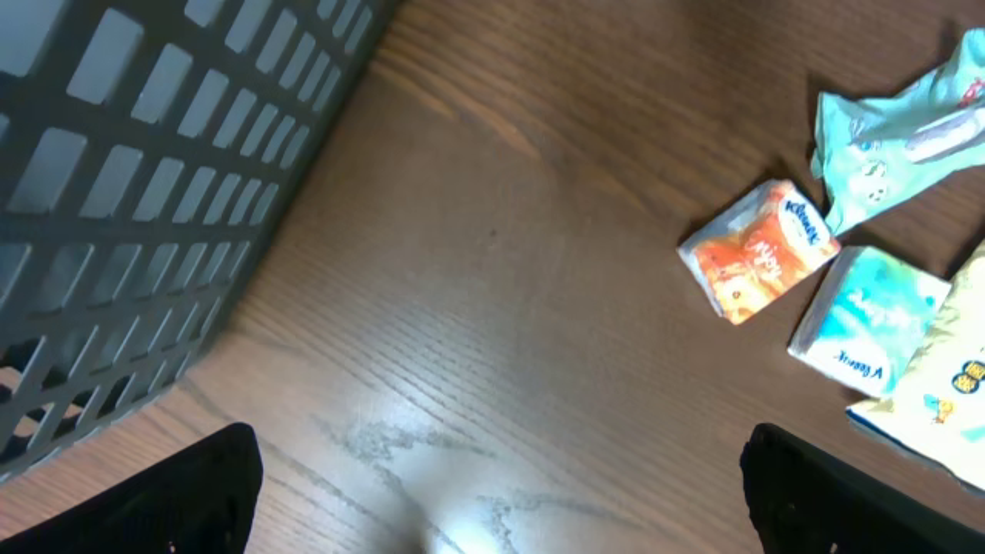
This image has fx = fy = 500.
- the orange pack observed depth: 27.5 centimeters
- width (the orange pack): 7.5 centimeters
